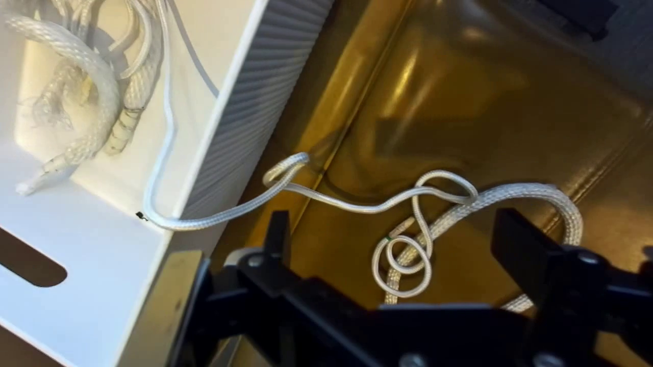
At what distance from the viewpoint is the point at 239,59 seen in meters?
0.17

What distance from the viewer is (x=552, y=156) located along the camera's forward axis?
1.082 ft

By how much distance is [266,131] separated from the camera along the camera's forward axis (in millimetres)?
321

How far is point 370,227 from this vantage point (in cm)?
38.0

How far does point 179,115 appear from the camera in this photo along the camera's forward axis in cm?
36.5

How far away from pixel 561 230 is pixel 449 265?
10.7 cm

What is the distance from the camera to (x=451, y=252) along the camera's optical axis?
1.232 ft

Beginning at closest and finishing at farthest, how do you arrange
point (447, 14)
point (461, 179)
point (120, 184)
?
point (447, 14) < point (461, 179) < point (120, 184)

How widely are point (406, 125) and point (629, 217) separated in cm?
21.7

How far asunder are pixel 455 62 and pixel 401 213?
0.482ft

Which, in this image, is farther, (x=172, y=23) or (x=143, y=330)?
(x=172, y=23)

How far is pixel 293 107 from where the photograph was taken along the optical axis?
1.128 ft

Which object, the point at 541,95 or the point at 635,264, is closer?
the point at 541,95

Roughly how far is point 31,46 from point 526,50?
1.535 feet

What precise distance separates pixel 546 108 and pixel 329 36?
0.636 ft

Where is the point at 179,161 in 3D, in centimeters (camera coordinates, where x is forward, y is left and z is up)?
(38.4, 15.0, 2.3)

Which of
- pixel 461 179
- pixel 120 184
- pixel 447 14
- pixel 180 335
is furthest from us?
pixel 120 184

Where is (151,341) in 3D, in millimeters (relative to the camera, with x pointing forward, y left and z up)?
(82, 38, -35)

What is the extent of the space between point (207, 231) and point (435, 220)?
214 mm

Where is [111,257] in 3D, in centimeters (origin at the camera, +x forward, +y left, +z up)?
(36.0, 20.5, -7.1)

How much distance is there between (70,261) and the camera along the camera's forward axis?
0.34m

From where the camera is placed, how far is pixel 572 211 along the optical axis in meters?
0.34

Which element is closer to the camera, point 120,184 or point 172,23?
point 172,23
